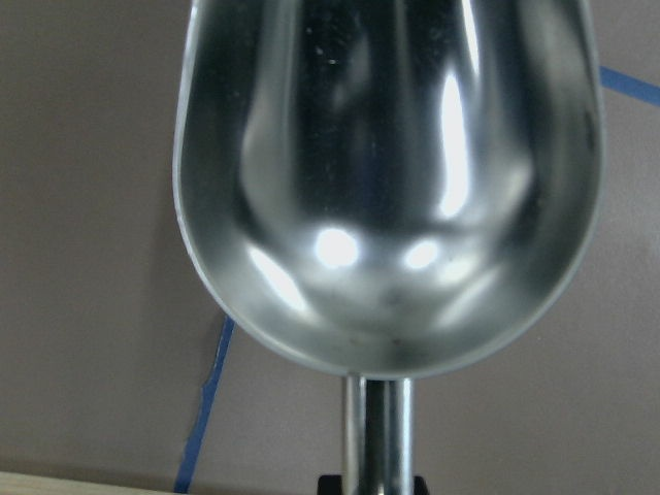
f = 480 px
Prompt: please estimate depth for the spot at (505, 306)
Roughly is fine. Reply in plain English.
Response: It's 13 centimeters away.

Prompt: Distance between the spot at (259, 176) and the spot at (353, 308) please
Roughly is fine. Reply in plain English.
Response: It comes to 5 centimeters.

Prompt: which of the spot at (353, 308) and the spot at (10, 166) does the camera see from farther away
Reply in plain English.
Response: The spot at (10, 166) is further away.

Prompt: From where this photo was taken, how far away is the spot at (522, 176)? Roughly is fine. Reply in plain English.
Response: Depth: 14 centimeters.

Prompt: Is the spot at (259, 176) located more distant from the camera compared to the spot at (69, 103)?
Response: No.

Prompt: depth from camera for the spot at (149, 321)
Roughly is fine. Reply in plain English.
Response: It's 30 centimeters away.

